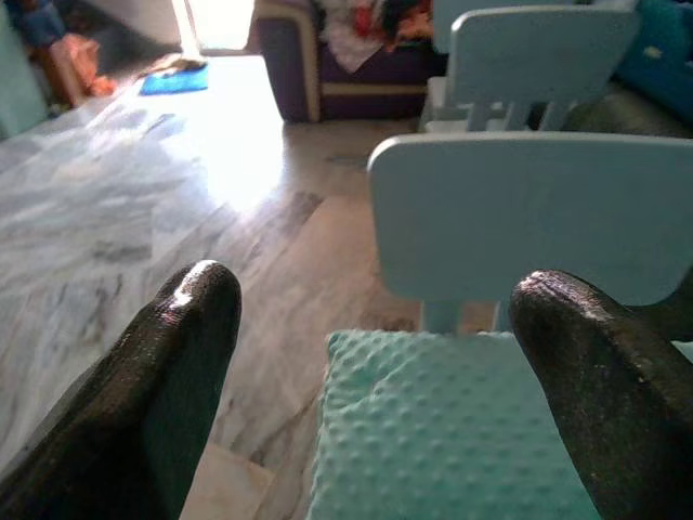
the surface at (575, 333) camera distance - 7.8cm
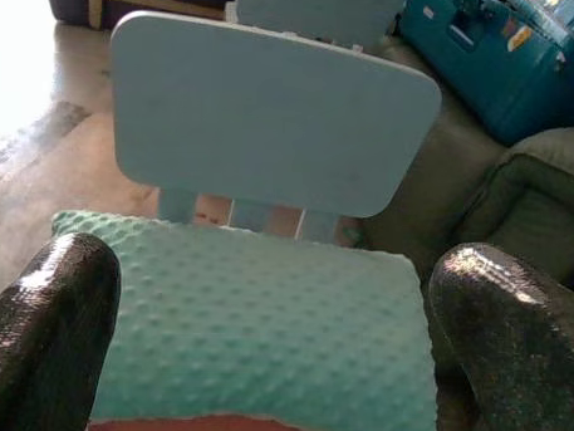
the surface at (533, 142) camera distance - 81.2cm
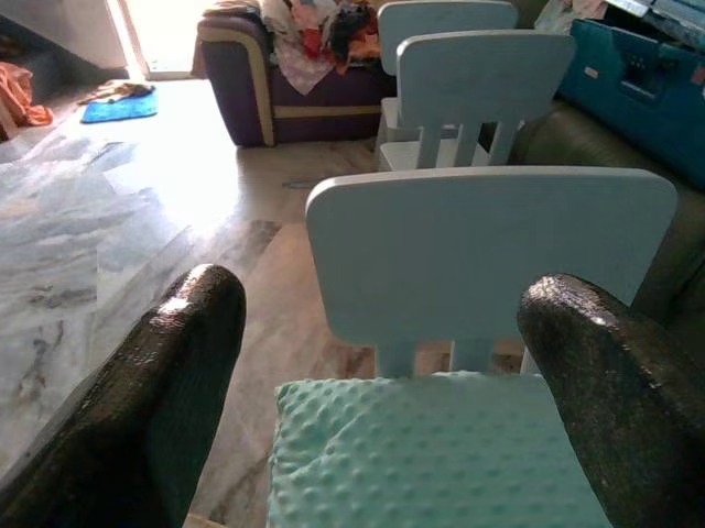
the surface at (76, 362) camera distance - 104.8cm
